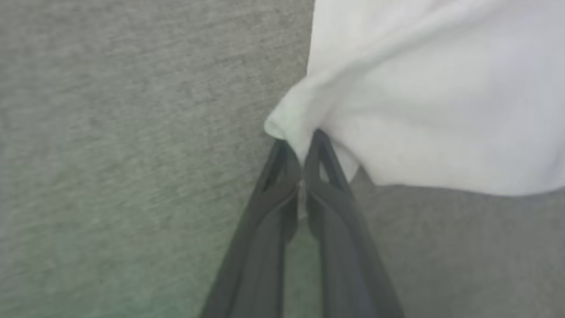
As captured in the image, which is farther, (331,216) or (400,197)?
(400,197)

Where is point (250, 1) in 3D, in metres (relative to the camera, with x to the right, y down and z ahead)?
(-0.010, -0.050, 0.102)

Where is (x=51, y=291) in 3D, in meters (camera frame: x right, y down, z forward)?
(-0.063, 0.036, 0.099)

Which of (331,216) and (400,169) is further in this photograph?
(400,169)

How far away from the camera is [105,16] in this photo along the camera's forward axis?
0.102 m

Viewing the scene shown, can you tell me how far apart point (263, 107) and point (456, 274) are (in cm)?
8.0

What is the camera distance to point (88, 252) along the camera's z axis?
0.099 m

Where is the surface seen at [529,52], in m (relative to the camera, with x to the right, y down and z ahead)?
(0.079, -0.034, 0.095)

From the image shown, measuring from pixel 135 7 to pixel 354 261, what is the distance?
9.7 cm

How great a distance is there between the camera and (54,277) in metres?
0.099

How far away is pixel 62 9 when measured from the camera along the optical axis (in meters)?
0.102

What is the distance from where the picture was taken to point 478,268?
0.104 m

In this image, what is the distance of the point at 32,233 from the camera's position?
0.325 ft

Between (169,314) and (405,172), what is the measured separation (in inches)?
3.11

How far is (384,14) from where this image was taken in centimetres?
9.8

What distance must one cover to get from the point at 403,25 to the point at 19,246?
0.127m

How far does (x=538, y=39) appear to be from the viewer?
0.095m

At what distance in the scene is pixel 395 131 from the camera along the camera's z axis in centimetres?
10.0

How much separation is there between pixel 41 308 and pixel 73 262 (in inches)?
0.57

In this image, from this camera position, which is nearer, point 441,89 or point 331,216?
point 331,216

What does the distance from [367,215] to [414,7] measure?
2.64 inches
